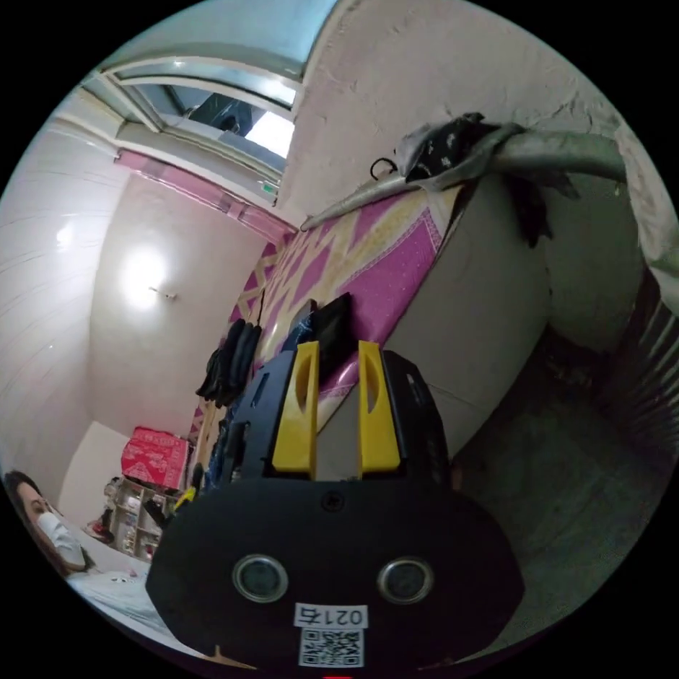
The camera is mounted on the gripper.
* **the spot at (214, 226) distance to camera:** 1.80 m
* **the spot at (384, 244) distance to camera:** 0.32 m
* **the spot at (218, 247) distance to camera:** 1.91 m
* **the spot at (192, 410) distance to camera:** 2.44 m
